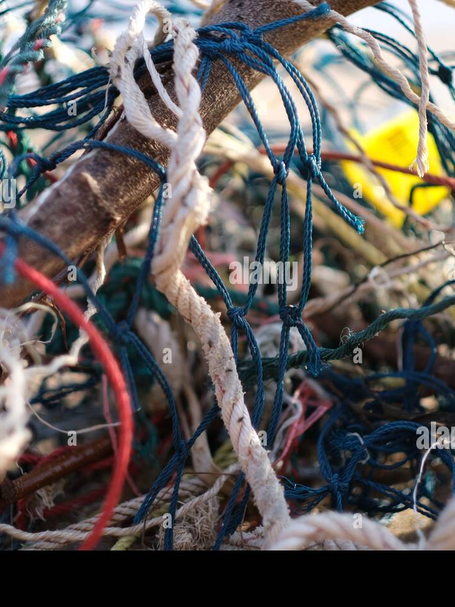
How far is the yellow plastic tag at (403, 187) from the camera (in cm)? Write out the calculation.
Edge pixels: (353, 132), (400, 227)
Real span ~ 6.6 cm
Span in the image = sqrt((400 - 353)**2 + (227 - 132)**2) = 106 px
Focal length ~ 750 px
Distance from the camera = focal length * real span / span in the image = 750 * 6.6 / 106 = 46.7 cm
